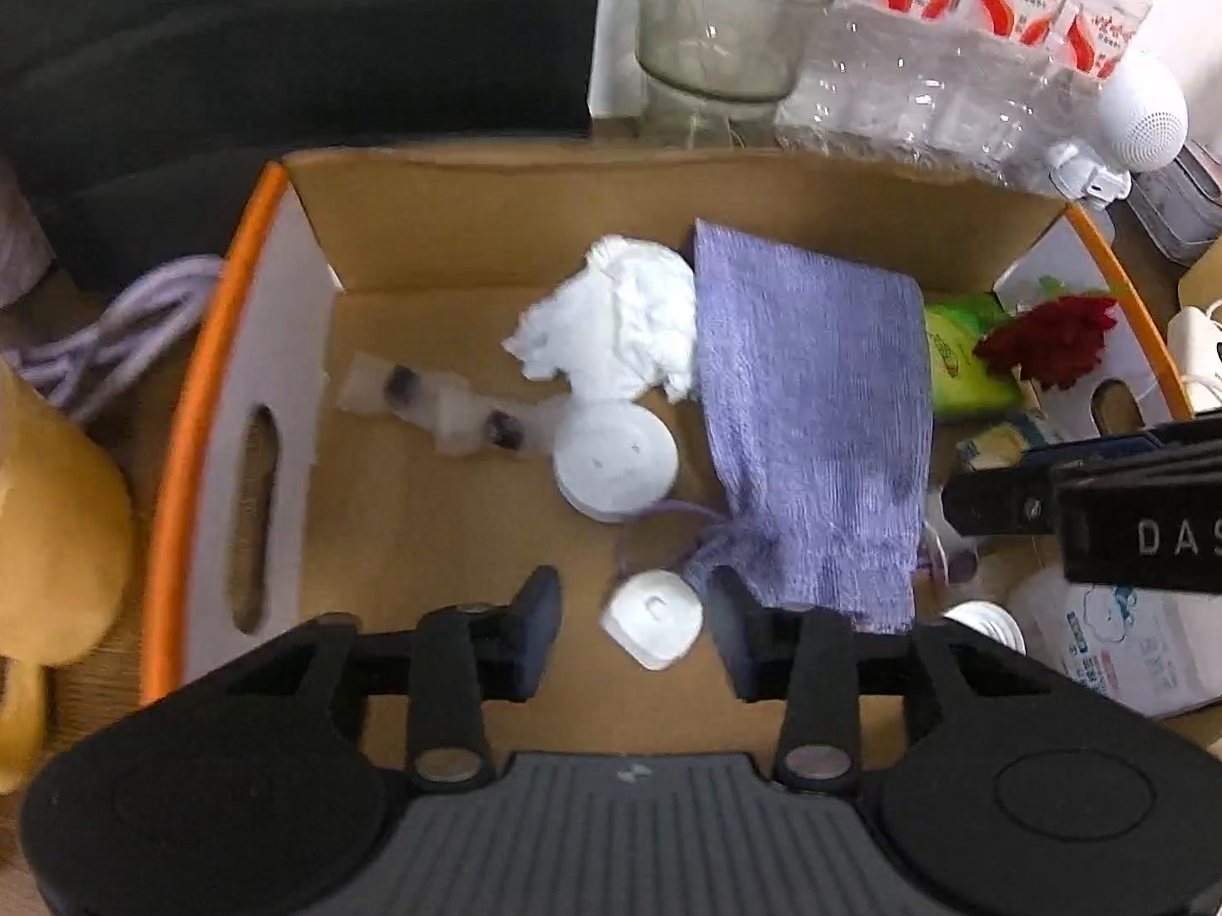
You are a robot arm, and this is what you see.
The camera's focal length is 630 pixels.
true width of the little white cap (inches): 1.1
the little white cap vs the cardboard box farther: little white cap
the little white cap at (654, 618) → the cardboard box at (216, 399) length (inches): 5.4
